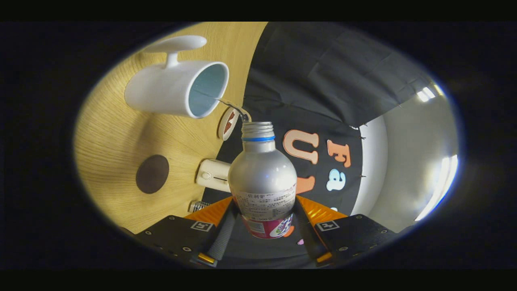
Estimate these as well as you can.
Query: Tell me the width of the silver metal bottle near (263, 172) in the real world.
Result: roughly 6.0 cm
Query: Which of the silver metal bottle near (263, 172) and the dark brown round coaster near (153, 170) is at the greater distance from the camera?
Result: The dark brown round coaster is further away.
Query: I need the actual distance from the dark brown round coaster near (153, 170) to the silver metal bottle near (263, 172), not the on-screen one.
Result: Somewhere around 23.1 cm.
